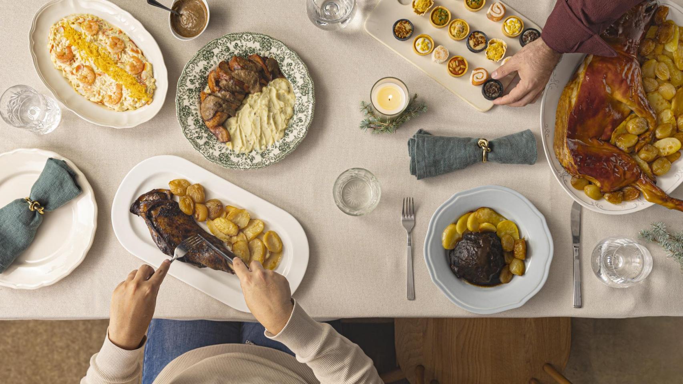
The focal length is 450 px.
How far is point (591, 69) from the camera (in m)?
0.830
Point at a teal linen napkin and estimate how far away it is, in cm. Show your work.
Location: (465, 151)
Edges: (410, 155), (535, 147)
Size in the image = √((535 - 410)² + (155 - 147)²) = 125 px
Physical size ≈ 23.9 cm
Depth = focal length × physical size / size in the image = 450 × 23.9 / 125 = 86.0 cm
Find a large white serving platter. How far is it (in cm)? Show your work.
Location: (213, 189)
Edges: (117, 192), (306, 266)
Size in the image = √((306 - 117)² + (266 - 192)²) = 203 px
Physical size ≈ 40.1 cm
Depth = focal length × physical size / size in the image = 450 × 40.1 / 203 = 88.9 cm
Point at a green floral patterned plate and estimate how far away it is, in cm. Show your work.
Location: (199, 84)
Edges: (175, 113), (312, 84)
Size in the image = √((312 - 175)² + (113 - 84)²) = 140 px
Physical size ≈ 27.3 cm
Depth = focal length × physical size / size in the image = 450 × 27.3 / 140 = 87.8 cm
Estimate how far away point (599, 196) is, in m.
0.856
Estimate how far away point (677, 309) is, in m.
0.881
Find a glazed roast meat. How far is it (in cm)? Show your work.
Location: (177, 230)
Edges: (139, 197), (233, 272)
Size in the image = √((233 - 139)² + (272 - 197)²) = 120 px
Physical size ≈ 23.2 cm
Depth = focal length × physical size / size in the image = 450 × 23.2 / 120 = 87.0 cm
